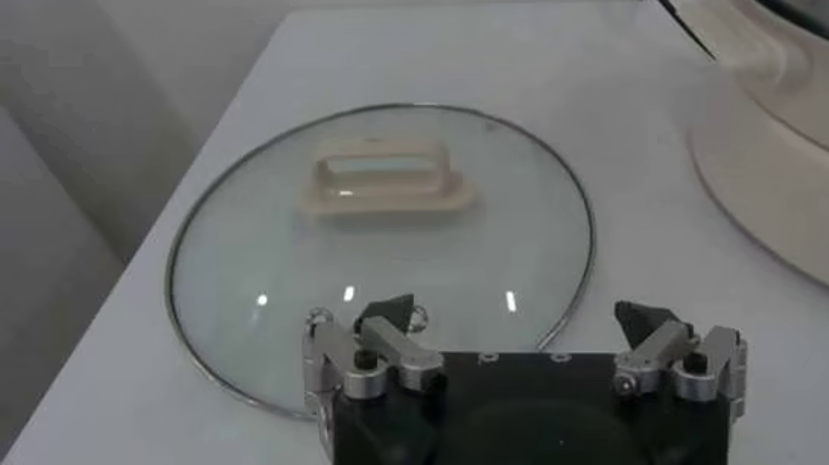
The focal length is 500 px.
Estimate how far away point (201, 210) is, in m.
0.34
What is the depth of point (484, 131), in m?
0.41
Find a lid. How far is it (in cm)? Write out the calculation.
Position in the image: (411, 198)
Edge pixels: (170, 308), (582, 189)
Size in the image = √((582 − 170)² + (308 − 189)²) = 429 px
True size ≈ 26.8 cm
Depth = focal length × true size / size in the image = 500 × 26.8 / 429 = 31.2 cm
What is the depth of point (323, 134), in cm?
40.6
